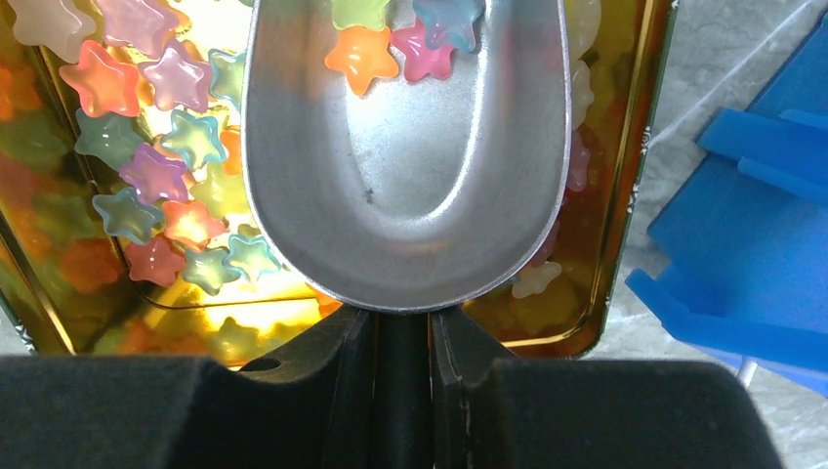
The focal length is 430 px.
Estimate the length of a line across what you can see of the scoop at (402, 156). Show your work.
Actual size ≈ 8.3 cm
Endpoints: (243, 156), (567, 156)
Size in pixels = 567 - 243 = 324 px
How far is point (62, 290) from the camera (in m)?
0.13
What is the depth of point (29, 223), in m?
0.12
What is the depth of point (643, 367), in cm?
3.4
